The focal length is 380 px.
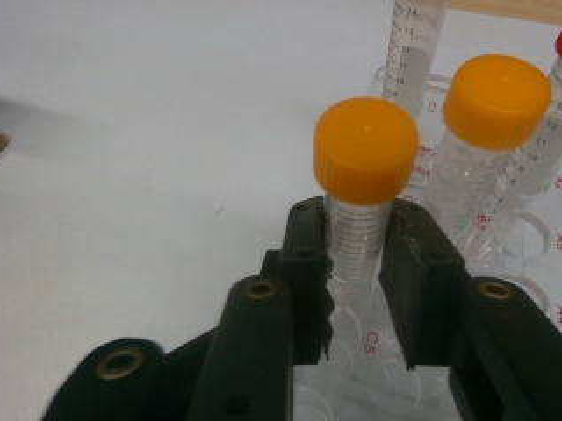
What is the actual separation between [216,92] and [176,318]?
159 mm

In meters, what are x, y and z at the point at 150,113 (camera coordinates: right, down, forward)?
(-0.087, -0.065, 0.264)

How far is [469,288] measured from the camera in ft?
0.225

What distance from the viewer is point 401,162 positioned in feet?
0.193

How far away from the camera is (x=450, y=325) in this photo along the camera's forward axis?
0.075m

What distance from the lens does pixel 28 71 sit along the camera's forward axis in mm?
302

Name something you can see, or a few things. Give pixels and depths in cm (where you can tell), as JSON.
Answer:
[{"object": "orange-capped tube", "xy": [364, 188], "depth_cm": 6.2}, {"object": "neighbour tube", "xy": [485, 139], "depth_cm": 7.9}, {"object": "clear rack", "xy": [561, 264]}]

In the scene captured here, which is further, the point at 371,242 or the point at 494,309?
the point at 371,242

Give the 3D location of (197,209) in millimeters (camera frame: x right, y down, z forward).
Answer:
(-45, 0, 216)

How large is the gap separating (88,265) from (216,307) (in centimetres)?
7.2

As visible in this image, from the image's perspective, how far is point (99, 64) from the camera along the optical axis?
30.0 cm

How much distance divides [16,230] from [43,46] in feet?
0.584

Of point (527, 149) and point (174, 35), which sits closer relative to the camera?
point (527, 149)

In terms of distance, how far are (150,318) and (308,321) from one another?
128 mm

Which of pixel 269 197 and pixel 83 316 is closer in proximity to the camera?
pixel 83 316

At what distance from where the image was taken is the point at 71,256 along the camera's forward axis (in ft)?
0.679

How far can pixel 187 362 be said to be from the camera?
0.068 m

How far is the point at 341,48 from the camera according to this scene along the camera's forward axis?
0.286m
